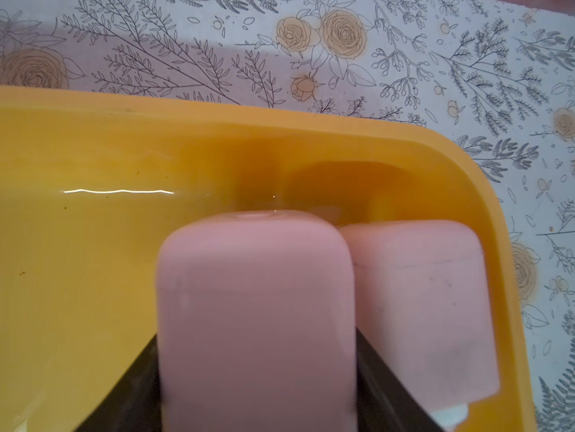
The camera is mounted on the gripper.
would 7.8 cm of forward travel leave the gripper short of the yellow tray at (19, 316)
No.
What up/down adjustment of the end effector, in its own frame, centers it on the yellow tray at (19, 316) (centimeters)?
3.1 cm down.
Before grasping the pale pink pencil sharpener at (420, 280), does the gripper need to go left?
No.
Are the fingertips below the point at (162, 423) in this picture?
No.
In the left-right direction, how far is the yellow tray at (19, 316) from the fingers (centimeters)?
12.6 cm left.
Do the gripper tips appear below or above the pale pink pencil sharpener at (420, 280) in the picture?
Below.
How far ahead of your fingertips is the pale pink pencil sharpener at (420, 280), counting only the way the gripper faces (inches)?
Around 0.5 in.
